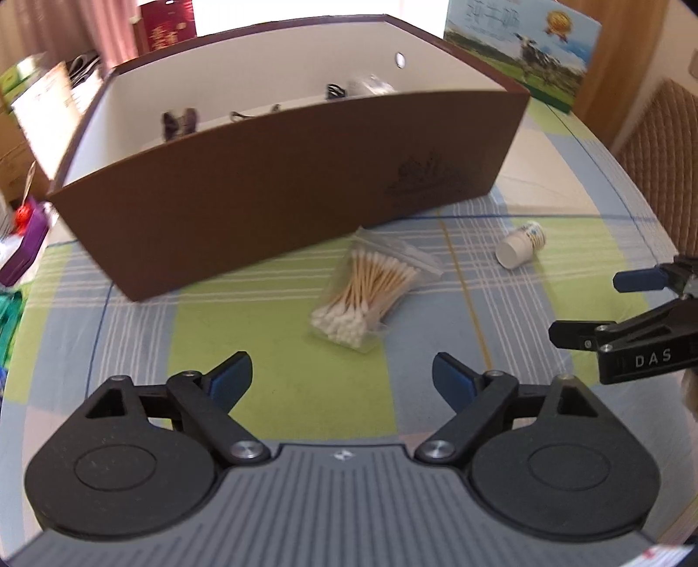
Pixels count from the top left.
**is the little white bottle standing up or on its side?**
lying on its side

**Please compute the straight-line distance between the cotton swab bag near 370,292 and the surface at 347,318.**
~1.1 in

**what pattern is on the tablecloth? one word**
plaid

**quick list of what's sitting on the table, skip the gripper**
brown box, bag of cotton swabs, small white bottle

